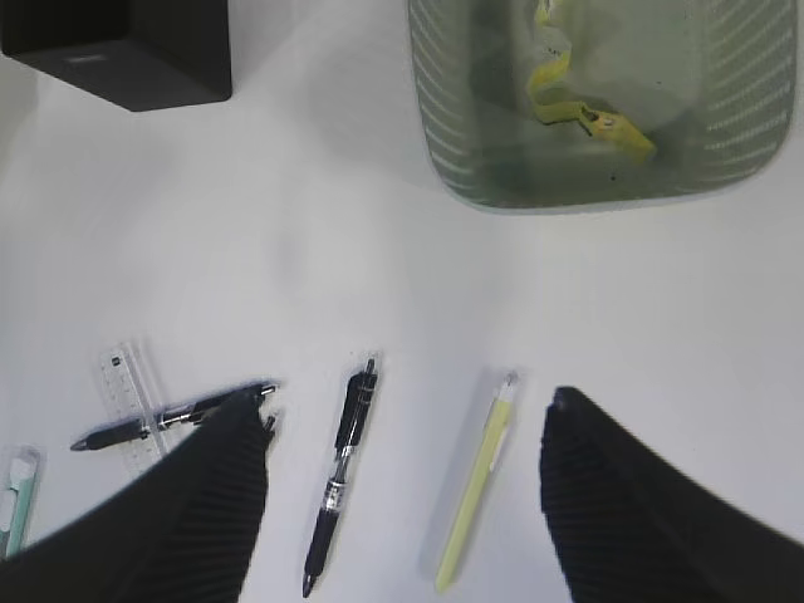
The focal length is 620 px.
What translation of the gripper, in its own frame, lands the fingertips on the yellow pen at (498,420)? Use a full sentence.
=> The gripper-frame move from the fingertips to the yellow pen at (498,420) is 5.8 centimetres to the right, 13.9 centimetres down and 17.5 centimetres forward.
